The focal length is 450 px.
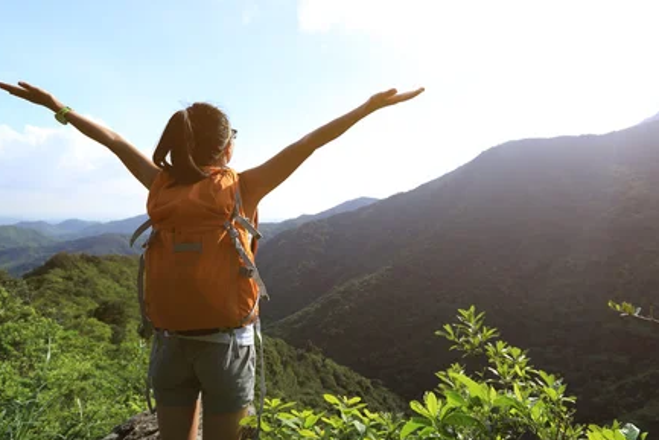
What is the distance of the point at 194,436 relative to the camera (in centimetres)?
222

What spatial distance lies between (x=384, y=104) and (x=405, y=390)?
219 ft

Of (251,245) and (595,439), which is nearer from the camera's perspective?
(595,439)

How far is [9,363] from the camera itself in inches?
243

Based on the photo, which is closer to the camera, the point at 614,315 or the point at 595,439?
the point at 595,439

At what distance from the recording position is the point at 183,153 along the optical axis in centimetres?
213

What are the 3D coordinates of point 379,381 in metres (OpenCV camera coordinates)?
(7.06, 22.44, 64.85)

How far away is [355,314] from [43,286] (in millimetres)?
58643

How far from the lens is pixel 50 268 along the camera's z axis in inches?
1220

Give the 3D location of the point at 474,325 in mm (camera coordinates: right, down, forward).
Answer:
(973, 701, 3079)

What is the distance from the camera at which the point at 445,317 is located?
235ft

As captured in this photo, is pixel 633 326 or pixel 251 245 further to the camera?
pixel 633 326

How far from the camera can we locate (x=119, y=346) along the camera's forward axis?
14.7 meters

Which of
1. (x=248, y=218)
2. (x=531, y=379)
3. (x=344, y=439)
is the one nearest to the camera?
(x=344, y=439)

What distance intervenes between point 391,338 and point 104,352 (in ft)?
206

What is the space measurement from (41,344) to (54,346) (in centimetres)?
27

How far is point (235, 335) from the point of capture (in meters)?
2.06

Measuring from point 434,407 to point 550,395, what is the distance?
717 millimetres

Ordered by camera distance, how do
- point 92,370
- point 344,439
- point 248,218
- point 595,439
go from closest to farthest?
point 595,439
point 344,439
point 248,218
point 92,370

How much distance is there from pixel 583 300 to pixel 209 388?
78.6 metres

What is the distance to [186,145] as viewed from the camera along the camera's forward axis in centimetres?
214

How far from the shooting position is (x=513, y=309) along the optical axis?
70337 millimetres

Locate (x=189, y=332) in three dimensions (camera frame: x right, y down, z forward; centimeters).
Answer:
(-63, 50, 209)
